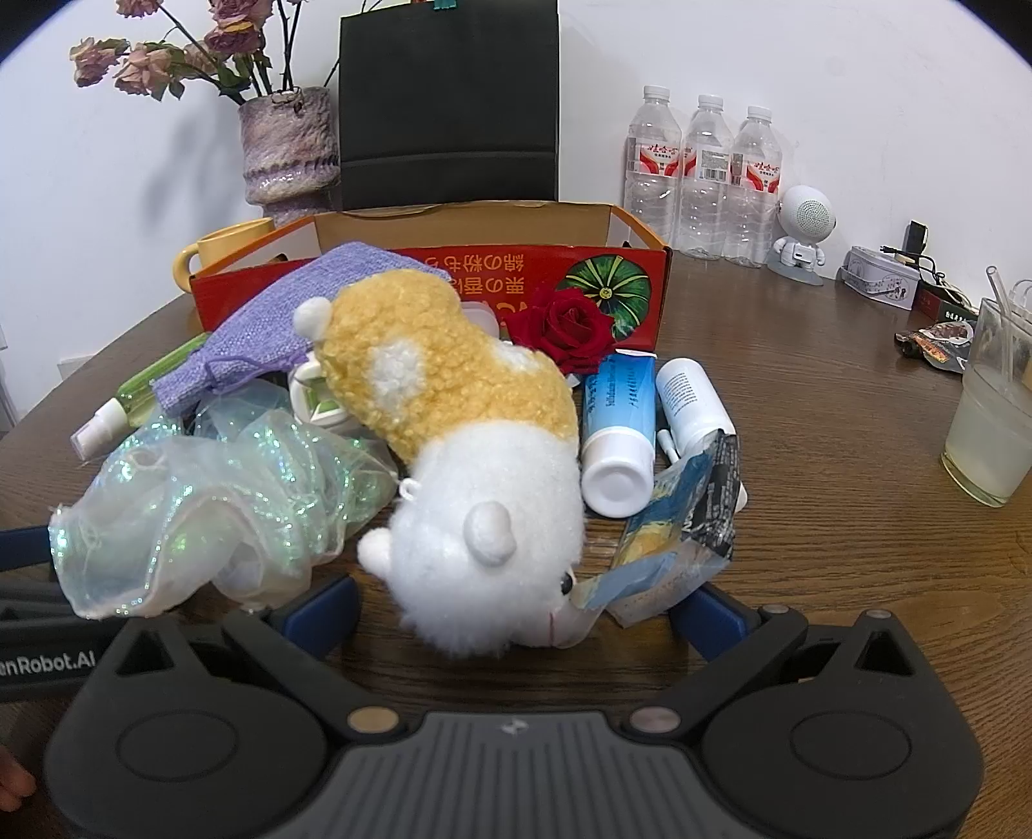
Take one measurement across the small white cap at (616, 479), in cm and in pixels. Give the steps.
Actual span: about 3.6 cm
Opposite edges: (616, 518), (618, 427)
Span in pixels = sqrt((618 - 616)^2 + (518 - 427)^2) = 91 px
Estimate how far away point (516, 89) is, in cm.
39.2
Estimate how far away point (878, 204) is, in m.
0.486
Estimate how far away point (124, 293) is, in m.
0.674
